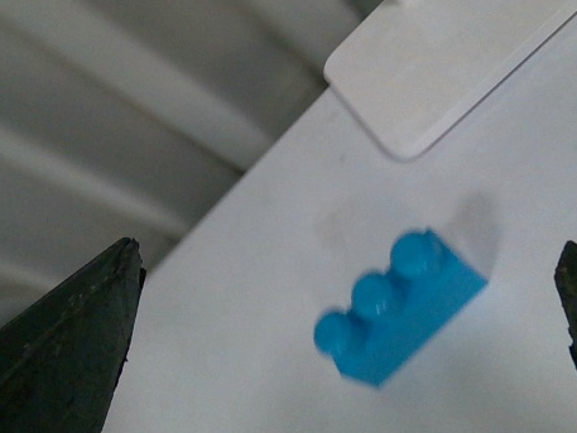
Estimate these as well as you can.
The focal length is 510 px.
Input: Guess the length of the blue three-stud brick.
[a] 194 mm
[b] 95 mm
[c] 46 mm
Output: b
